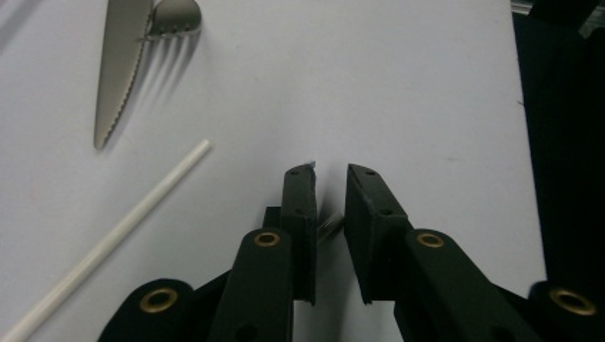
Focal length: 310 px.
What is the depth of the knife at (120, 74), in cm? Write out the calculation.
Physical span ≈ 1.7 cm
Edges: (99, 71), (135, 76)
Apparent span = √((135 - 99)² + (76 - 71)²) = 36 px
Distance from the camera = focal length × physical span / apparent span = 310 × 1.7 / 36 = 14.6 cm
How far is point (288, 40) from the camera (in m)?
0.15
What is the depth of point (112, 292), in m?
0.10
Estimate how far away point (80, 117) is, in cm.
13.0
